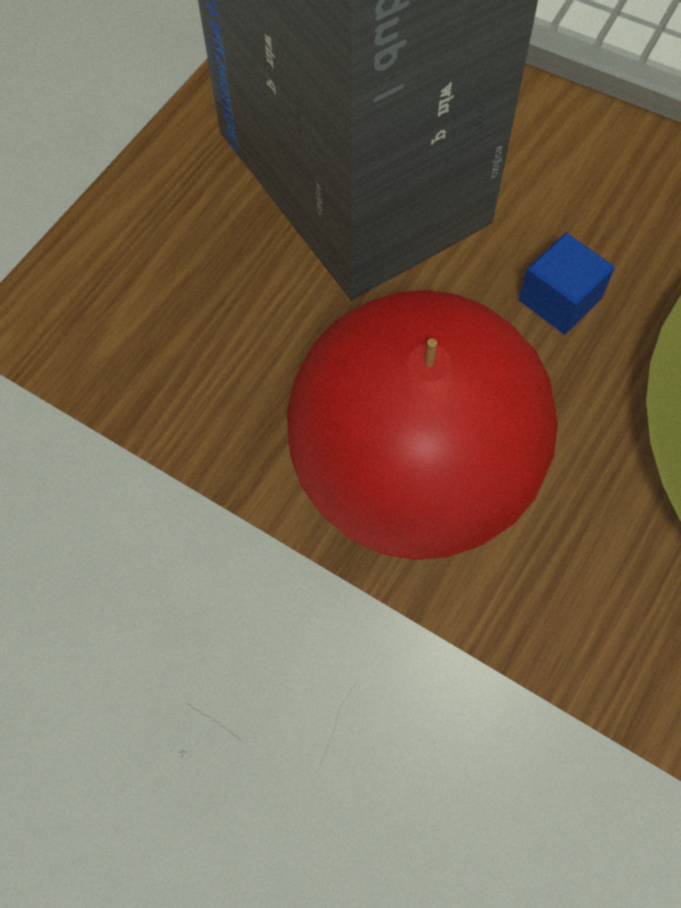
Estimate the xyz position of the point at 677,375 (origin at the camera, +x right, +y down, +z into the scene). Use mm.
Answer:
(112, -26, 327)

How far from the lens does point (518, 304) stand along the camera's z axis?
361mm

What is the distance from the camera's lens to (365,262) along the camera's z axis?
345 mm

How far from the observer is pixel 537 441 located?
0.273 m

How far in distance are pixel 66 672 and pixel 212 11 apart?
0.726ft

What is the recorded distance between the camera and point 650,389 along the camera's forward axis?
12.63 inches

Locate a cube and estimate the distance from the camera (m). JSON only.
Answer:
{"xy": [565, 283], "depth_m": 0.339}

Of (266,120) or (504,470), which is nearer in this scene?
(504,470)

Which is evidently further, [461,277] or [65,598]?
[461,277]

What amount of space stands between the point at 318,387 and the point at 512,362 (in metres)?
0.054

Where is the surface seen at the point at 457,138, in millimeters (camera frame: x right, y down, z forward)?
(37, -101, 317)

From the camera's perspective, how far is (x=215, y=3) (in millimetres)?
326

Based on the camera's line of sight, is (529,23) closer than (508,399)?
No

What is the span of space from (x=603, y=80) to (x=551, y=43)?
0.025m

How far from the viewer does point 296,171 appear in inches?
13.41

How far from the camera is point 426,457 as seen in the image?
0.260m

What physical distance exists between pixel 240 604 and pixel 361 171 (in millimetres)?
140

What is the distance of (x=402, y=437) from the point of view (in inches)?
10.27
